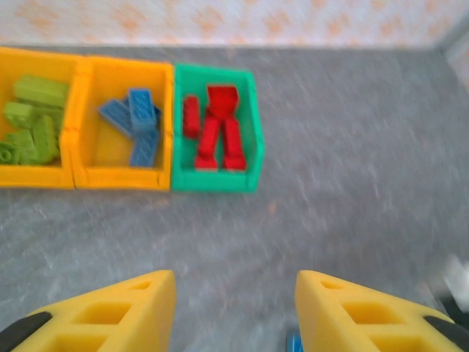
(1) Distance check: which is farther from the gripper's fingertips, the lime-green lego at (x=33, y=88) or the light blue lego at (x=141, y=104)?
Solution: The lime-green lego.
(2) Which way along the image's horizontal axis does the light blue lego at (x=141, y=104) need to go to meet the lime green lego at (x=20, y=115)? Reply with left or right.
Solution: Left.
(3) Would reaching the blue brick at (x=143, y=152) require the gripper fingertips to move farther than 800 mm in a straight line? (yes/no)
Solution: No.
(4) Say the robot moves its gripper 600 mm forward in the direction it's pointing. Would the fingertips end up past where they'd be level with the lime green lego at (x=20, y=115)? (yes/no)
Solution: Yes.
